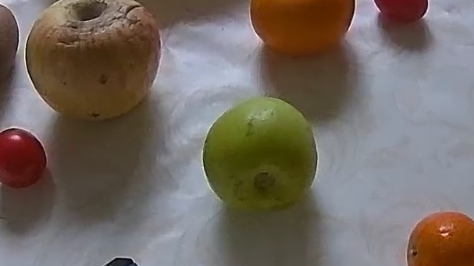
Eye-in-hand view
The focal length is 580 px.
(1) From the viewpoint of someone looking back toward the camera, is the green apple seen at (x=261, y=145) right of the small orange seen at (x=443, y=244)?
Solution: Yes.
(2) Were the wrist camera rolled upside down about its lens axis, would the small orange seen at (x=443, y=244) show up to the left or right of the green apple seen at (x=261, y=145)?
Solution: Left.
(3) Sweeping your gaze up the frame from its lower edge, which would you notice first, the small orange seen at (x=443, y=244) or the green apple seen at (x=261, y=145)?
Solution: The small orange.
